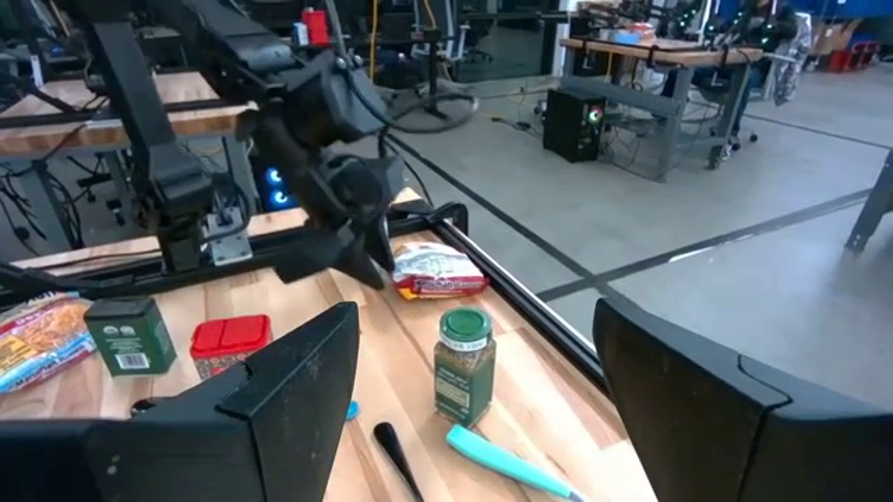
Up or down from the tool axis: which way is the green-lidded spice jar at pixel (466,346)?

Down.

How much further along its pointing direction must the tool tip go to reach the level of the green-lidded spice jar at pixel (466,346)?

Roughly 8.8 in.

